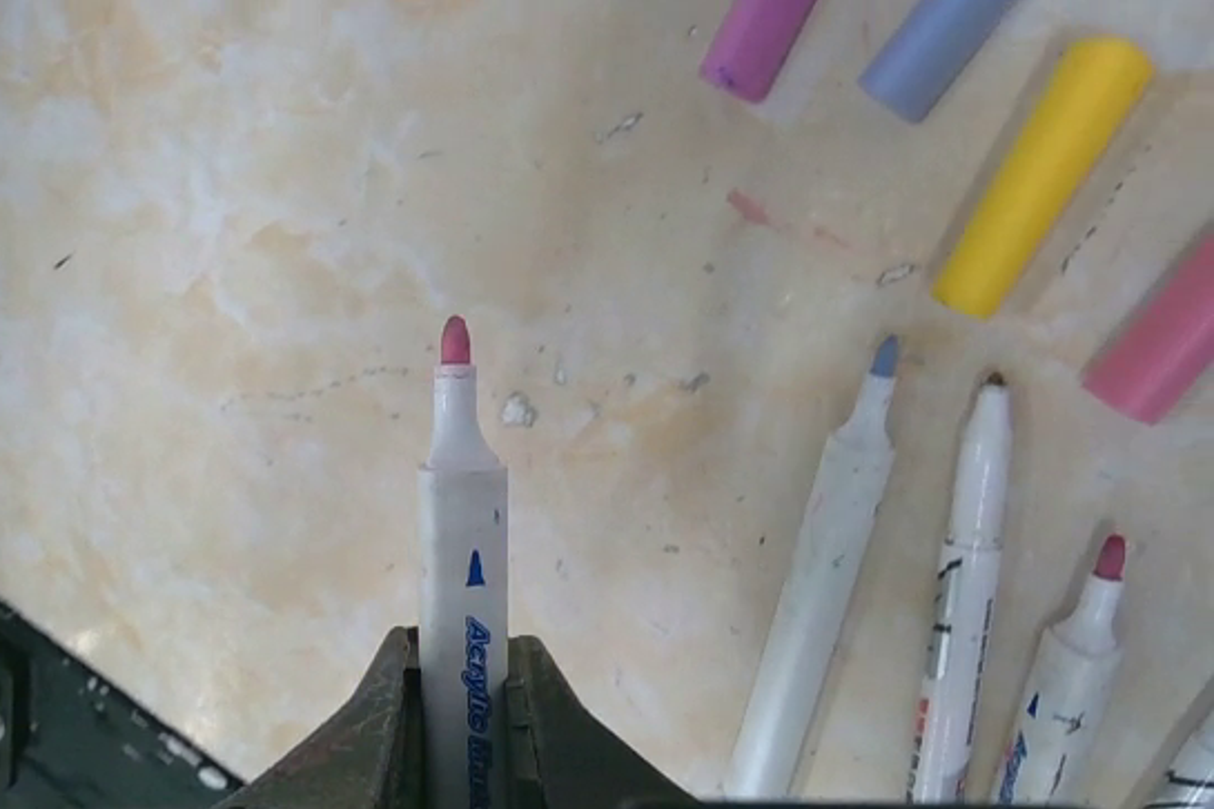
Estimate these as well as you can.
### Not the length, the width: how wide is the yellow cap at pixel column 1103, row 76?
About 11 millimetres.

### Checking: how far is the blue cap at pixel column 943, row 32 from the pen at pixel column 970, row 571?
About 91 millimetres.

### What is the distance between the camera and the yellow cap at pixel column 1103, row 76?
About 127 millimetres.

